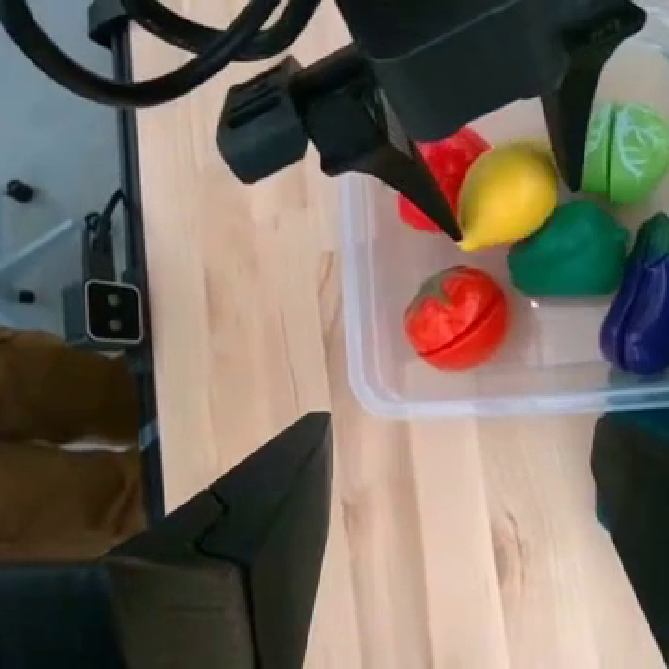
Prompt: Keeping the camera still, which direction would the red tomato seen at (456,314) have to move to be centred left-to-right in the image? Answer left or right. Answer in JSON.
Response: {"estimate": "left"}

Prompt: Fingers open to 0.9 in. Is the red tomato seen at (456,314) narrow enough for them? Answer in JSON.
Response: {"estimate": false}

